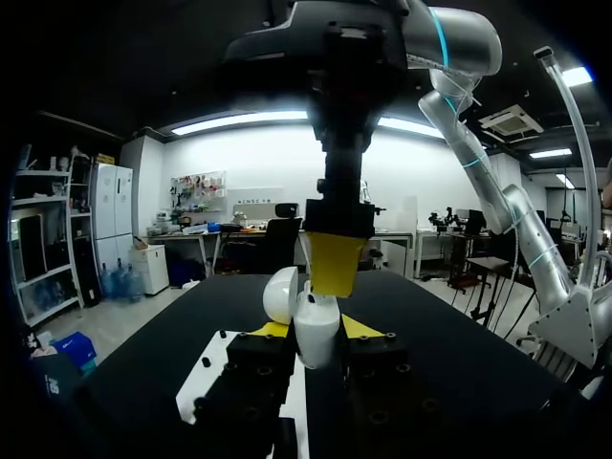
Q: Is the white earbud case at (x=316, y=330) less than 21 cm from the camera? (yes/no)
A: Yes
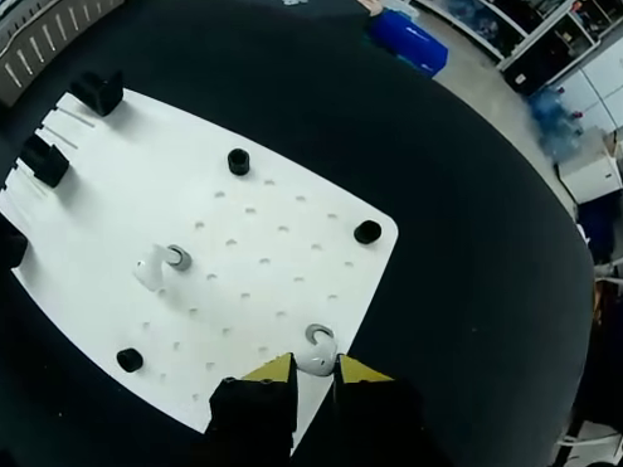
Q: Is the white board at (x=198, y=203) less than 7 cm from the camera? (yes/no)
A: No
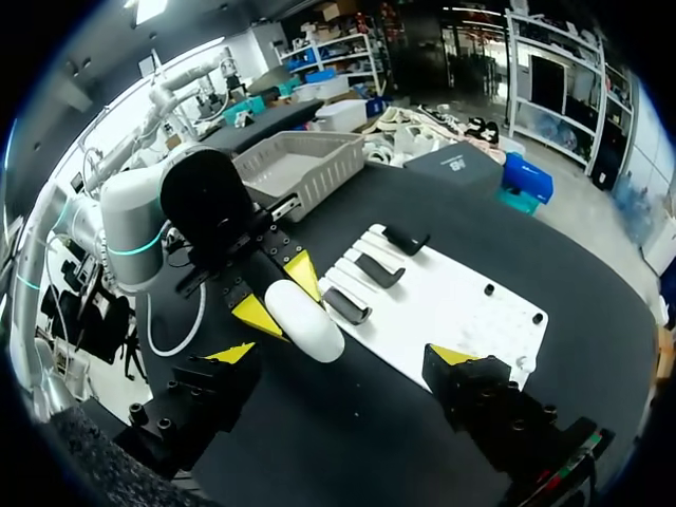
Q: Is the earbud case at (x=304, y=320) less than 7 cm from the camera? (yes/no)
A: No
